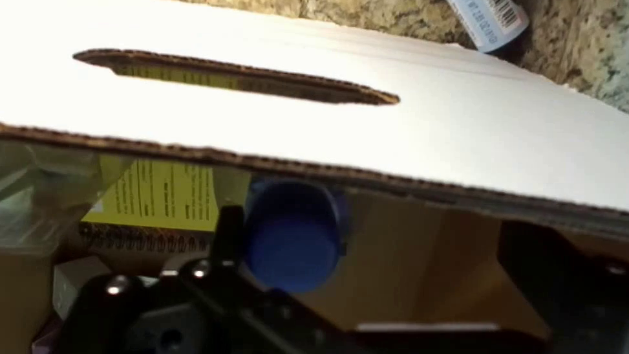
The actual distance between the white cardboard box at 452,145 and pixel 165,259 is close to 0.32 m.
The actual distance between pixel 208,274 and pixel 13,192 is close to 0.12 m.
The actual distance between pixel 106,332 and pixel 197,196 is close to 0.25 m.
The actual distance between pixel 108,116 and pixel 474,188 is close to 0.08 m.
Relative to the camera, pixel 108,116 sits at a depth of 0.10 m.
The extra depth of pixel 13,192 over pixel 106,332 is 0.09 m.
From where the picture was taken, pixel 208,274 is about 0.11 m away.
The estimated depth of the white cardboard box at 452,145 from the camera is 0.12 m.
